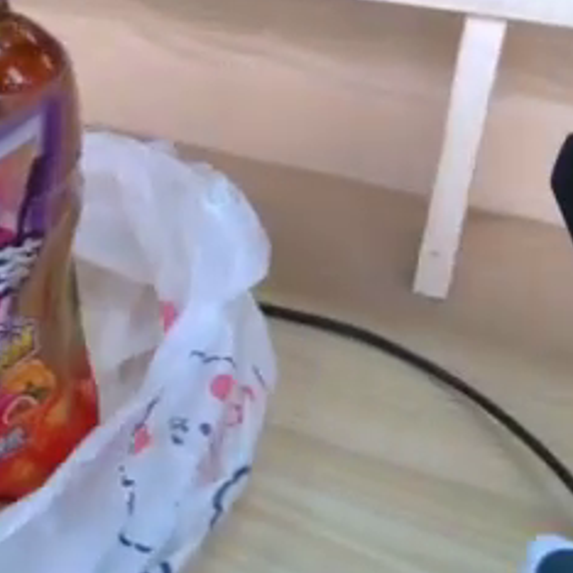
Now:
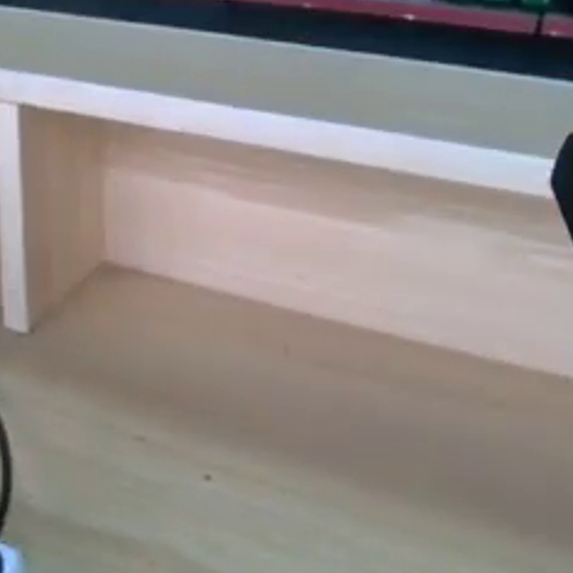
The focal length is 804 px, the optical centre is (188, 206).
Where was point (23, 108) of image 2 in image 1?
[512, 27]
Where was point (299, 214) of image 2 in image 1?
out of view
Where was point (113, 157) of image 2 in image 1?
[512, 84]
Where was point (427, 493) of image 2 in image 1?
out of view
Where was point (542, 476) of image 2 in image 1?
out of view
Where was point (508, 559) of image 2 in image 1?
out of view
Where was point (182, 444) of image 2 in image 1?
out of view
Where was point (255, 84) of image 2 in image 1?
out of view
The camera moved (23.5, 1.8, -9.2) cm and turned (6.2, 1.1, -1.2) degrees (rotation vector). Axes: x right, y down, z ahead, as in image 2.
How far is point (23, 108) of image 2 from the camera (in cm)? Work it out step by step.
In image 1: (512, 27)
Lens distortion: small
Without the rotation = (512, 27) rotated by (-6.2, -1.1, 1.2) degrees = (491, 124)
Disparity in x = 491 - 23 = 468 px
Pixels from centre = 491 - 188 = 303 px
Depth = (focal length × move right - pixels from centre × move ahead) / disparity = (804 × 23.5 - 303 × (-9.2)) / 468 = (18894 - (-2787.6)) / 468 = 21681.6 / 468 = 46.3 cm
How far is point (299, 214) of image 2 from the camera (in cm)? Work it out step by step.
In image 1: out of view, so can't triangulate
Depth ≈ 52.5 cm
